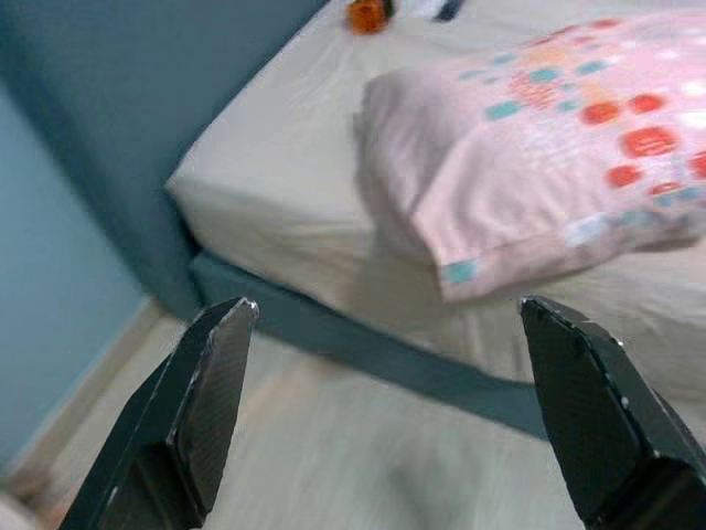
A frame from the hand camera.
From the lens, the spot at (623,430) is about seven centimetres away.
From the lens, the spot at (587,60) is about fifty-one centimetres away.
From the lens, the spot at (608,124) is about forty-five centimetres away.
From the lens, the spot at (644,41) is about fifty-two centimetres away.
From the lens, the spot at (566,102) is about forty-eight centimetres away.
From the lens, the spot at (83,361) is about seventy-nine centimetres away.
